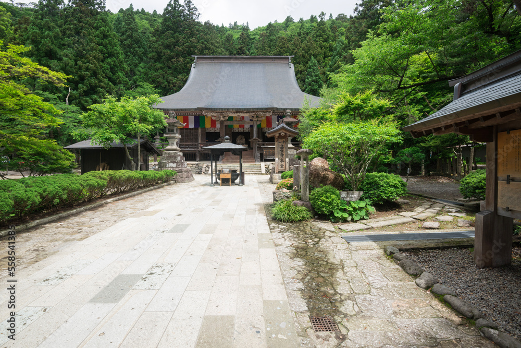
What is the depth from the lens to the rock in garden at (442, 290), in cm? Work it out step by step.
Edges: (432, 286), (455, 295)
Actual size across the line of sight ≈ 26.2 cm
Size in pixels = √((455 − 432)² + (295 − 286)²) = 25 px
Focal length ≈ 230 px
Distance = focal length × actual size / size in pixels = 230 × 26.2 / 25 = 241.0 cm
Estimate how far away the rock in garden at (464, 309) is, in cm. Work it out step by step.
Edges: (444, 295), (480, 317)
Actual size across the line of sight ≈ 39.4 cm
Size in pixels = √((480 − 444)² + (317 − 295)²) = 42 px
Distance = focal length × actual size / size in pixels = 230 × 39.4 / 42 = 215.8 cm
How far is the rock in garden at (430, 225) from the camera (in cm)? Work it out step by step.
Edges: (422, 225), (439, 225)
Actual size across the line of sight ≈ 36.3 cm
Size in pixels = 439 − 422 = 17 px
Distance = focal length × actual size / size in pixels = 230 × 36.3 / 17 = 491.1 cm
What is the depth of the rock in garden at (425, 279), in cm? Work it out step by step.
Edges: (418, 286), (432, 275)
Actual size across the line of sight ≈ 20.3 cm
Size in pixels = √((432 − 418)² + (286 − 275)²) = 18 px
Distance = focal length × actual size / size in pixels = 230 × 20.3 / 18 = 259.4 cm
